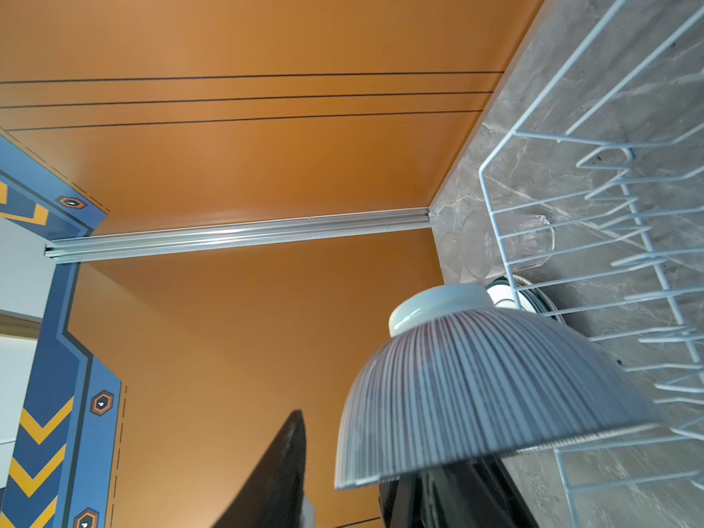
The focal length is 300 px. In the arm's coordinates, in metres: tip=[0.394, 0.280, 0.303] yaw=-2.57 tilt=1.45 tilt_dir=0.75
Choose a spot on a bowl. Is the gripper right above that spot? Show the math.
Bowl: at (474, 387)
Spot straight below the gripper: right of the image
Error right in the image: about 0.007 m, after correcting for the viewing angle (in raw pixels, the point is left of the landing spot)
Error up in the image: about 0.025 m
Image right, in the arm's axes = (cos(yaw), sin(yaw)) = (cos(-2.57), sin(-2.57)) = (-0.841, -0.541)
Image up, in the arm's axes = (-sin(yaw), cos(yaw)) = (0.541, -0.841)
Move = error right * image right + error up * image up = 0.007 * (-0.841, -0.541) + 0.025 * (0.541, -0.841) = (0.008, -0.025) m
New position = tip + move = (0.394, 0.280) + (0.008, -0.025) = (0.402, 0.255) m
Length of the move = sqrt(0.008^2 + (-0.025)^2) = 0.026 m
Lined up (within 0.02 m)? 0.026 >= 0.02, so no
